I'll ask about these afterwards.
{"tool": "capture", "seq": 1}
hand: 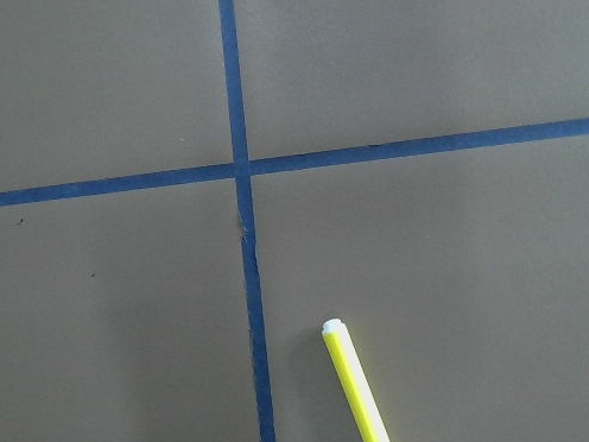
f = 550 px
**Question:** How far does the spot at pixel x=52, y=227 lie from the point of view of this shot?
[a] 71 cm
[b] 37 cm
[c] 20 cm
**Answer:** [b]

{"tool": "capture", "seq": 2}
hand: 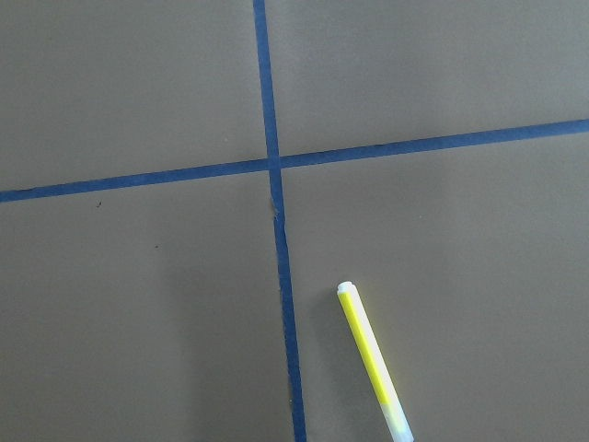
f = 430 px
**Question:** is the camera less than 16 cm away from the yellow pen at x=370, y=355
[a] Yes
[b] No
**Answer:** [b]

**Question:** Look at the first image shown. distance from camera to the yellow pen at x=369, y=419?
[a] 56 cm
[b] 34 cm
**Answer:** [b]

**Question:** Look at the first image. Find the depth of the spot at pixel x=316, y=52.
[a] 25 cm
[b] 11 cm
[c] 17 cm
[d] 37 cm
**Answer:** [d]

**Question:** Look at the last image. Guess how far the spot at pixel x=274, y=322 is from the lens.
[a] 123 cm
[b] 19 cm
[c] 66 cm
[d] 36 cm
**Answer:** [d]

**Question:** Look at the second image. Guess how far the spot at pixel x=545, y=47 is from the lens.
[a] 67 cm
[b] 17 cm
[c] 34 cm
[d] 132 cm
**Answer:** [c]

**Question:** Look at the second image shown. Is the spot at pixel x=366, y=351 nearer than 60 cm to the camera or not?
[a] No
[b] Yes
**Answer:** [b]

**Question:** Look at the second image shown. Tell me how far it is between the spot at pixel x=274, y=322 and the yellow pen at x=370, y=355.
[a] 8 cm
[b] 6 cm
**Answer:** [a]

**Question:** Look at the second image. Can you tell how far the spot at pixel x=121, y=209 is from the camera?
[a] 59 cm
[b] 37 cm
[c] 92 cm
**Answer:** [b]

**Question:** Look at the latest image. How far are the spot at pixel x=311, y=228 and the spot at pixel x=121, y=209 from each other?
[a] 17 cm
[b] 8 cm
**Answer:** [a]

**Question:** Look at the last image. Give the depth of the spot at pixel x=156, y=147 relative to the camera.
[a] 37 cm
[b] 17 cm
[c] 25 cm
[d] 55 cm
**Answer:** [a]

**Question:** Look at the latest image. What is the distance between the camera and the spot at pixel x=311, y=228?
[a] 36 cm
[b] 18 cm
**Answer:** [a]

